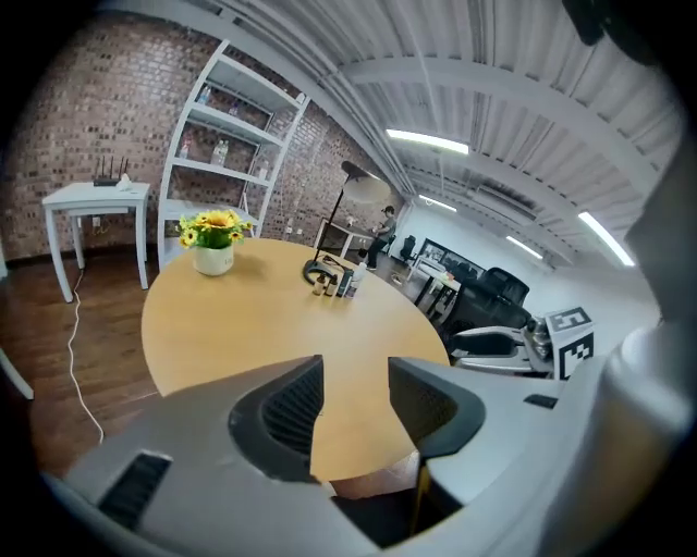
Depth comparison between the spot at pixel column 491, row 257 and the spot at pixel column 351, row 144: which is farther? The spot at pixel column 491, row 257.
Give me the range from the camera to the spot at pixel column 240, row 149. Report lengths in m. 1.44 m.
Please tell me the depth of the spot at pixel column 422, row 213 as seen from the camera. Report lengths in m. 5.20 m.
